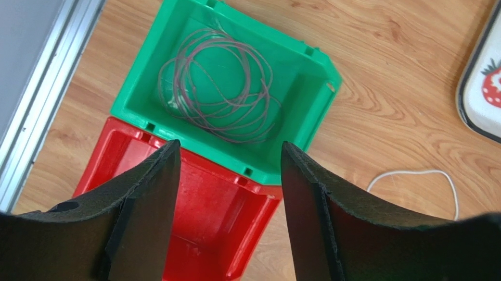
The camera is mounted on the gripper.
The strawberry tray at (495, 91) is located 36.3 centimeters from the end effector's fingertips.
